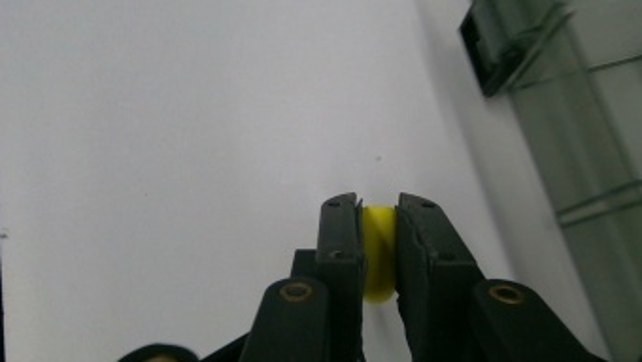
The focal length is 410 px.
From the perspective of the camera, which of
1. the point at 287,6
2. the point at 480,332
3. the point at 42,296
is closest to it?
the point at 480,332

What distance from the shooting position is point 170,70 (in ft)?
0.510

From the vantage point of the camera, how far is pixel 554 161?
122 millimetres

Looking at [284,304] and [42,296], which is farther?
[42,296]

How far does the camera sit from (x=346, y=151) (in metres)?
0.142

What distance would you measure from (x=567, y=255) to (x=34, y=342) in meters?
0.173

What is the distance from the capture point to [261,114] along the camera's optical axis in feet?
0.486

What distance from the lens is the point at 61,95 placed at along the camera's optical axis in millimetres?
156

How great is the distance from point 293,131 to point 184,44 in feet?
0.182

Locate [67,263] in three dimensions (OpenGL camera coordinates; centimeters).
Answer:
(-8.5, -2.8, -13.9)

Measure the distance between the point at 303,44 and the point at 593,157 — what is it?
0.103 metres

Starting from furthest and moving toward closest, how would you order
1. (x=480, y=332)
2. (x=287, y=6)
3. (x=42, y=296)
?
(x=287, y=6), (x=42, y=296), (x=480, y=332)

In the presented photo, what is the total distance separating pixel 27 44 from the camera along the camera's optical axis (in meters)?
0.163

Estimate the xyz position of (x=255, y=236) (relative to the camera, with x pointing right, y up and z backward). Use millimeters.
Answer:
(-21, -19, -136)

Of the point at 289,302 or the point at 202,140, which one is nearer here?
the point at 289,302

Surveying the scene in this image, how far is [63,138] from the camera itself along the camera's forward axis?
5.97 inches

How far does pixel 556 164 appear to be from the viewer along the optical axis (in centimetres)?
12.1

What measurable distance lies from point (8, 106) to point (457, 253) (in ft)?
0.555

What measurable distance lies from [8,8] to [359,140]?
0.149 m

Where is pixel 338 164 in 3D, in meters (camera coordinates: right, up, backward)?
(0.006, 0.005, -0.141)

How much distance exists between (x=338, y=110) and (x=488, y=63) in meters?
0.051

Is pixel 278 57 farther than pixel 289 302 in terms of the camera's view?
Yes

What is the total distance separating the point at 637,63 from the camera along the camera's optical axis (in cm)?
14.0
